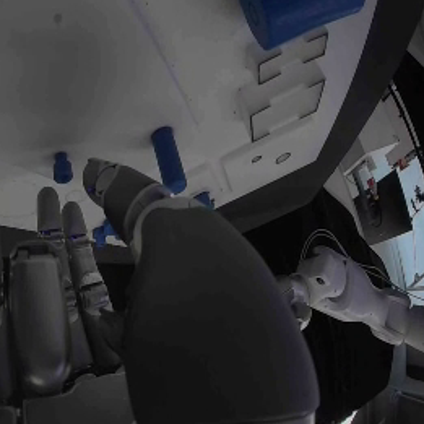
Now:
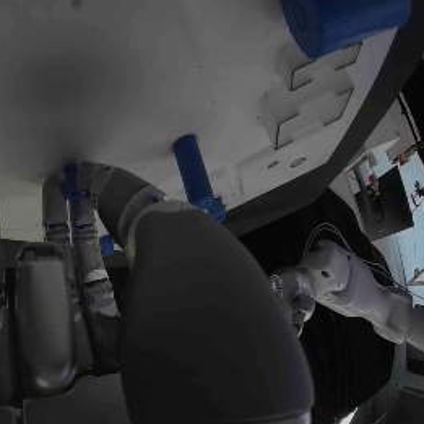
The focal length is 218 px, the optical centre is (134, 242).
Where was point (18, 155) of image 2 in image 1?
[14, 142]
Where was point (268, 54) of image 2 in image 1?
[236, 51]
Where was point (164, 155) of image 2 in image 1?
[143, 145]
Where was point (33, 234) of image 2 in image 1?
[28, 222]
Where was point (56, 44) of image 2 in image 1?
[43, 51]
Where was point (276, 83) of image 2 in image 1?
[248, 79]
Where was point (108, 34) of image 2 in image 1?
[84, 42]
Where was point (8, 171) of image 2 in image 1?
[6, 157]
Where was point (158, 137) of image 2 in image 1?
[135, 128]
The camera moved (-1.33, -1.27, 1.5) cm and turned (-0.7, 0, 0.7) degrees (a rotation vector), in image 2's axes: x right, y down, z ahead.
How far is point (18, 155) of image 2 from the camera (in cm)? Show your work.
Same point in image 1: (14, 142)
Lens distortion: too large to triangulate
Depth ≈ 9.5 cm
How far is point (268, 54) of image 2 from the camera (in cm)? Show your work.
Same point in image 1: (236, 51)
Lens distortion: too large to triangulate
Depth ≈ 9.3 cm
